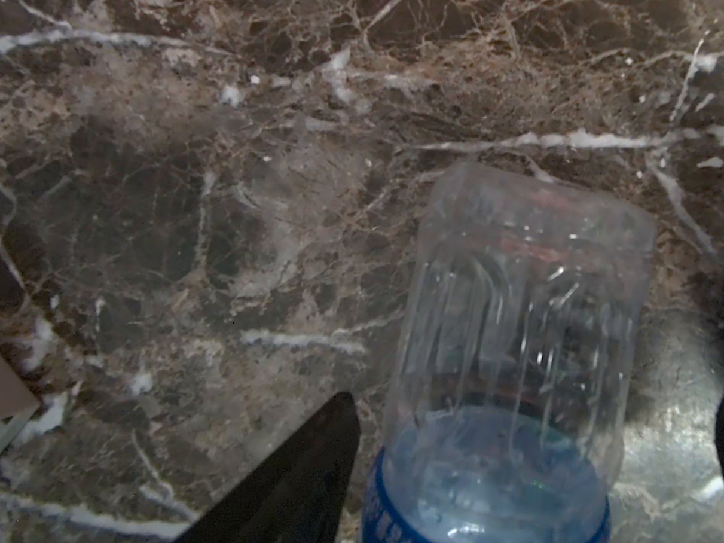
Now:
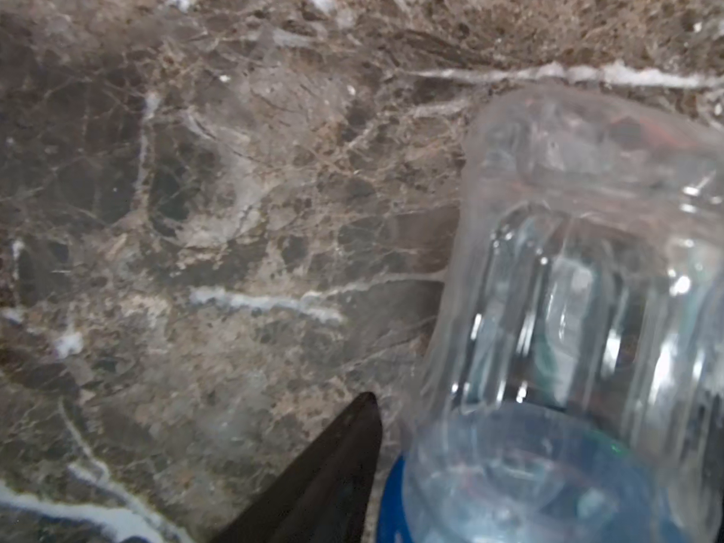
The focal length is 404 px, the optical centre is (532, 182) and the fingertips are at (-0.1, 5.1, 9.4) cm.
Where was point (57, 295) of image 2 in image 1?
[131, 342]
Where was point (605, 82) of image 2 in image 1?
[571, 146]
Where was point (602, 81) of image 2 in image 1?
[568, 145]
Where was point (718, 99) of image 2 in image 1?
[662, 155]
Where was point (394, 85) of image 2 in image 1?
[403, 157]
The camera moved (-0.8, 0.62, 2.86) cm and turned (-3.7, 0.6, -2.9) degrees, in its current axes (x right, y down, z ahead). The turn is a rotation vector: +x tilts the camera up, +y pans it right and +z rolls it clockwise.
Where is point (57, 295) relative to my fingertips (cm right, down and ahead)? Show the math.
Same point in image 1: (131, 342)
Lens distortion: small
Without the rotation = (131, 342) rotated by (3.7, -0.6, 2.9) degrees = (124, 294)
Parallax in x = 124 − 57 = 67 px
Pixels from centre = 124 − 532 = -408 px
Depth = (focal length × move right − pixels from centre × move ahead) ÷ parallax = (404 × (-0.8) − (-408) × 2.86) ÷ 67 = (-323.2 − (-1166.88)) ÷ 67 = 843.68 ÷ 67 = 12.6 cm
Right of the camera ≈ -14.9 cm
Down from the camera ≈ 3.3 cm
From the fingertips = (right, down, depth) − fingertips = (-14.9, 3.3, 12.6) − (-0.1, 5.1, 9.4) = (-14.8, -1.8, 3.2) cm
Would the fingertips close on that exact spot? no
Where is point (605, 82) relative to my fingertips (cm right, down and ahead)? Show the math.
Same point in image 1: (571, 146)
Lens distortion: small, but non-square pixels can throw off triangulation
Depth by eye ≈ 11.9 cm
Right of the camera ≈ 2.2 cm
Down from the camera ≈ -2.8 cm
From the fingertips = (right, down, depth) − fingertips = (2.2, -2.8, 11.9) − (-0.1, 5.1, 9.4) = (2.3, -7.9, 2.5) cm
Would the fingertips close on that exact spot? no
